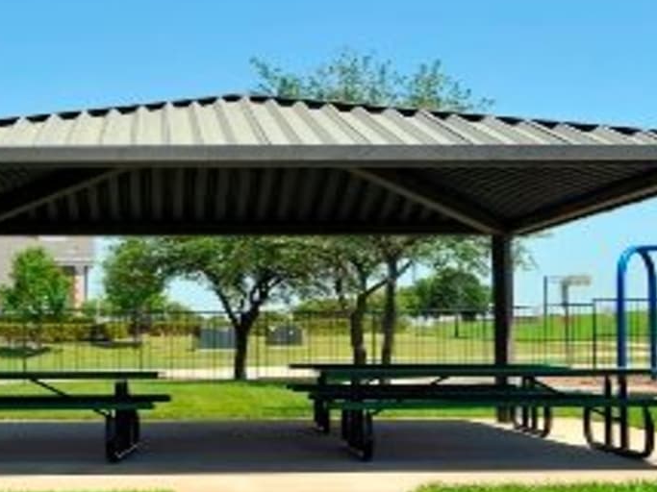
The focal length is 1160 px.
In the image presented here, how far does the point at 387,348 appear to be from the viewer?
2648cm

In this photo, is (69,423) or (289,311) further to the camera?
(289,311)

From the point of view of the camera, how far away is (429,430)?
1380 cm

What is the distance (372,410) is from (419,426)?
14.7 feet

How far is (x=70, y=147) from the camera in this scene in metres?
8.59

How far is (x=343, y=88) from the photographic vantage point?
27.7 meters

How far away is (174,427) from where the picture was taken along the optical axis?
1386 centimetres

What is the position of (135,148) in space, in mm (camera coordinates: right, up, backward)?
(-1480, 745, -8701)

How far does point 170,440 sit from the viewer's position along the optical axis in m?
12.1

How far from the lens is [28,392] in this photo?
69.5ft

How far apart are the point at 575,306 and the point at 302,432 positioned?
1191cm

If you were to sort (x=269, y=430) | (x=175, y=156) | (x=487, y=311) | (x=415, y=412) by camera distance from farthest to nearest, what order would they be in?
1. (x=487, y=311)
2. (x=415, y=412)
3. (x=269, y=430)
4. (x=175, y=156)

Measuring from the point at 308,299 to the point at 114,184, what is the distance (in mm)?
20421

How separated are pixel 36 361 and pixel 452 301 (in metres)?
14.1

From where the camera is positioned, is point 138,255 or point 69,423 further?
point 138,255

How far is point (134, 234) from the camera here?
16.1 m

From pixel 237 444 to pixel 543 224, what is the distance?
5.03 meters

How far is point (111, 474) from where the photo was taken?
30.8ft

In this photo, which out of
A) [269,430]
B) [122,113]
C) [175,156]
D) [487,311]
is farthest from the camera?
[487,311]

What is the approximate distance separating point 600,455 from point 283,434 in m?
3.52

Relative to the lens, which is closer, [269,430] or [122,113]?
[122,113]

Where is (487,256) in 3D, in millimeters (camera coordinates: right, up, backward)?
(3827, -247, -29124)

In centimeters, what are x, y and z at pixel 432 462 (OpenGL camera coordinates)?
(89, -191, -1037)
